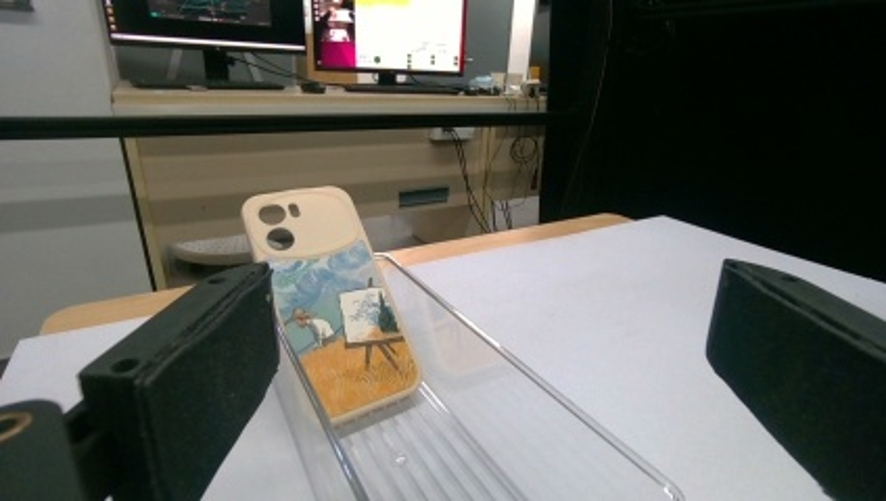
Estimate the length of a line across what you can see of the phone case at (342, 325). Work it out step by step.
Physical span ≈ 16.5 cm
Edges: (288, 192), (375, 407)
Span in the image = √((375 − 288)² + (407 − 192)²) = 232 px
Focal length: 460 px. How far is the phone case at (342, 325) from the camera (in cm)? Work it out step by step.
Depth = focal length × physical span ÷ span in the image = 460 × 16.5 ÷ 232 = 32.7 cm
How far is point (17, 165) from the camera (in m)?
1.07
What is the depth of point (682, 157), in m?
1.48
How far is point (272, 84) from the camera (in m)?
1.56
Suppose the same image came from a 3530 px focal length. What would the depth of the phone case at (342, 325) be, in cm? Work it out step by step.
Depth = focal length × physical span ÷ span in the image = 3530 × 16.5 ÷ 232 = 251.1 cm
